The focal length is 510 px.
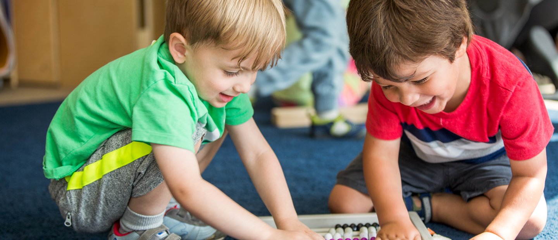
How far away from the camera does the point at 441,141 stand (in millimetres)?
897

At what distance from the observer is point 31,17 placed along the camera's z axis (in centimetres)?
292

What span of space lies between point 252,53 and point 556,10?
170 centimetres

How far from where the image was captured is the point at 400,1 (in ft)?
2.24

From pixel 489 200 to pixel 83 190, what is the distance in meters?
0.68

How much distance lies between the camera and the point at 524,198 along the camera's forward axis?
0.76 meters

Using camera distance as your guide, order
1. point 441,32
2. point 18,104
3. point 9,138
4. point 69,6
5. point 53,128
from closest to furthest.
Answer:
point 441,32 < point 53,128 < point 9,138 < point 18,104 < point 69,6

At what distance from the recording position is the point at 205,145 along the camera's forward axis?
36.3 inches

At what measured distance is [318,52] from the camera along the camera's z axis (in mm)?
1680

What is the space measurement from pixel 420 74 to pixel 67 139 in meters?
0.54

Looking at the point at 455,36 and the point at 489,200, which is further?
the point at 489,200

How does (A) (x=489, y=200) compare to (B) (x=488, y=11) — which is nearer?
(A) (x=489, y=200)

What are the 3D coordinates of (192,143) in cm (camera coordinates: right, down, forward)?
(-11, 3, 67)

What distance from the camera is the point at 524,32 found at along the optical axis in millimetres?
1958

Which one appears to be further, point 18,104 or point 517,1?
point 18,104

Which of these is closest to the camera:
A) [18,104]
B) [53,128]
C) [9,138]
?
[53,128]

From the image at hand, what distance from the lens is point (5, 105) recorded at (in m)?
2.26

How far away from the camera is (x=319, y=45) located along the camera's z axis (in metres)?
1.68

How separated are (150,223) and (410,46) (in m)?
0.47

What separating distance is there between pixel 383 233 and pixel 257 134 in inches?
10.3

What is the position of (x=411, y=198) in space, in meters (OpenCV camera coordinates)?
(0.26, 0.15, 0.99)

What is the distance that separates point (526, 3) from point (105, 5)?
2113mm

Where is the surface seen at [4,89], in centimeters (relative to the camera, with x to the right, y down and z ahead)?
(-152, -17, 281)
